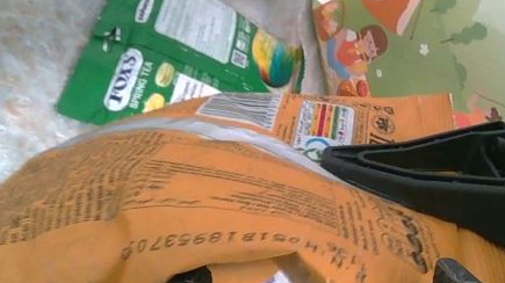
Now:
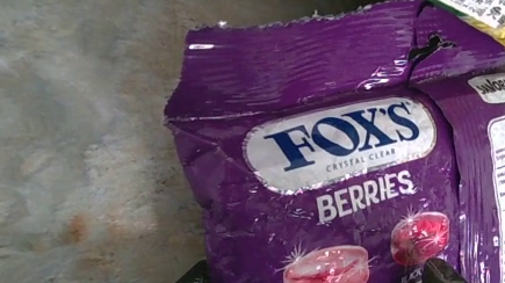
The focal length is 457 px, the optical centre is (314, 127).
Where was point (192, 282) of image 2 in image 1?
on the gripper
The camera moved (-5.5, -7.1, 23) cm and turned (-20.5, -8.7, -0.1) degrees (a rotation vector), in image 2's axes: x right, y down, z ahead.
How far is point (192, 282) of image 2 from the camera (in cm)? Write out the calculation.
In image 1: it moves with the camera, so can't triangulate
Estimated depth ~ 8.1 cm
